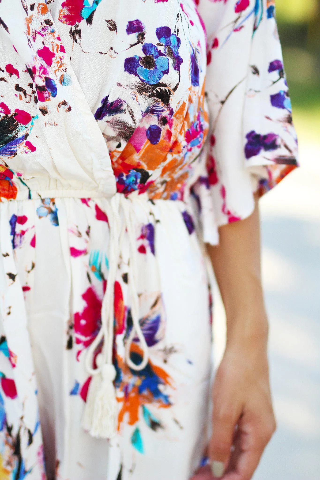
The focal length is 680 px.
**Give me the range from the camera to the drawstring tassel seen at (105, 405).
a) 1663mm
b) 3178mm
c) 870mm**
c

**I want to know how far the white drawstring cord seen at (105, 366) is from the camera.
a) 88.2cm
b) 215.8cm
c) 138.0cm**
a

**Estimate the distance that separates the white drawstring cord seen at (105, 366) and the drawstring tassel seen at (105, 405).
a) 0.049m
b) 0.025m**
a

